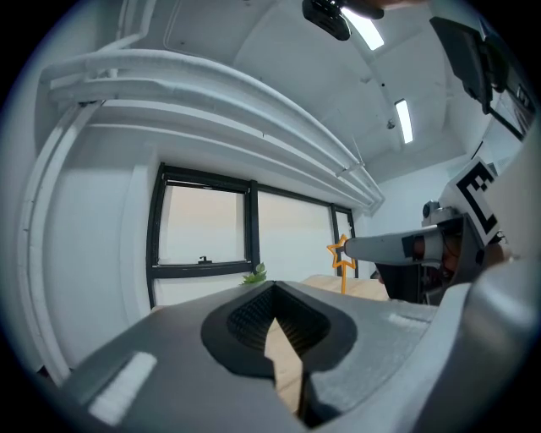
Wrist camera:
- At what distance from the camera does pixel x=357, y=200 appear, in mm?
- The camera is separated from pixel x=357, y=200 by 2462 mm.
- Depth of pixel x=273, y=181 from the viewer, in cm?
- Pixel x=273, y=181 has a depth from the camera of 136.9 cm.
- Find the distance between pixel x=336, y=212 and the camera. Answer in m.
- Seen from the camera, pixel x=336, y=212 lies at a depth of 2.351 m.
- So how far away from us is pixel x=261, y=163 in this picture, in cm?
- Seen from the camera, pixel x=261, y=163 lies at a depth of 113.1 cm.
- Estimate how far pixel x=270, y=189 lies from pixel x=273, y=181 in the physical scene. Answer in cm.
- The real-world distance between pixel x=273, y=181 and pixel x=270, y=189 is approximately 12.7 cm.
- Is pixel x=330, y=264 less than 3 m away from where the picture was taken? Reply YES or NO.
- YES
